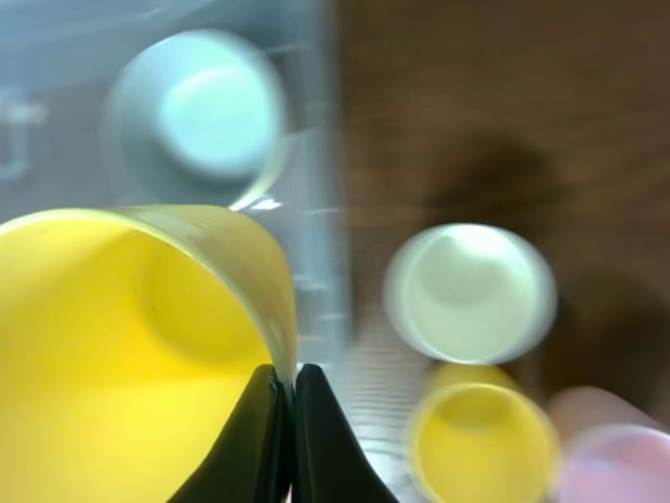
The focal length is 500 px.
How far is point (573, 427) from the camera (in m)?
0.283
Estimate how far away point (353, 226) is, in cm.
37.1
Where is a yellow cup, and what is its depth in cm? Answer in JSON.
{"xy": [481, 435], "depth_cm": 34.4}
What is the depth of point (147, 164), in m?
0.361
